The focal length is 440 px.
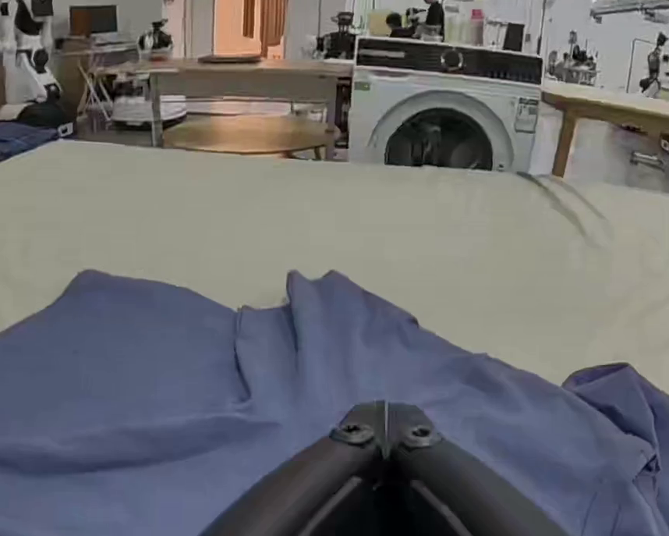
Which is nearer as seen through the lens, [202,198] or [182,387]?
[182,387]

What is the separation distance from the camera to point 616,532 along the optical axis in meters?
0.198

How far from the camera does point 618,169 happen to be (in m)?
3.333

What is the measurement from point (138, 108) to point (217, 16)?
3185 mm

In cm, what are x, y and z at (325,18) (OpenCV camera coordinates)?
(-19.0, -340.6, 545.0)

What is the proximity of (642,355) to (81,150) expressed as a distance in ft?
3.837

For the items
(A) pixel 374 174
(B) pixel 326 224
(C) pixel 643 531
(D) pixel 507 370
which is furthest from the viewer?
(A) pixel 374 174

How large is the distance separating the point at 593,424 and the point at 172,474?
28.3cm

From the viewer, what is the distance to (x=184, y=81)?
1.474m

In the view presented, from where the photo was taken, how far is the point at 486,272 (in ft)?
1.670

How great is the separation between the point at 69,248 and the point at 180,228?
0.158 meters

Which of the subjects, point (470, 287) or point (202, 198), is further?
point (202, 198)

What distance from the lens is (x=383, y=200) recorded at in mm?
730

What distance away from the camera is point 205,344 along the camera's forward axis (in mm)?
368

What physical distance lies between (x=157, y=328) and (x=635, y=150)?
16.916 feet

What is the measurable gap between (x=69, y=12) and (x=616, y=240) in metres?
5.615

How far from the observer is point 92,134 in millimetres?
3464

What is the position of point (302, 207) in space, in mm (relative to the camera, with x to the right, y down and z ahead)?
(-51, -93, 687)

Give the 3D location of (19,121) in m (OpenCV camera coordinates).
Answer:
(-2.583, -1.069, 2.886)

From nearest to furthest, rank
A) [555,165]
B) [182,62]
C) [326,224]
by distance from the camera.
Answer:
1. [326,224]
2. [555,165]
3. [182,62]

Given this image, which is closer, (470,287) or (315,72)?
(470,287)

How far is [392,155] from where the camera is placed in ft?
4.497

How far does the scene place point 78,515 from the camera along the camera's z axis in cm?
22.1
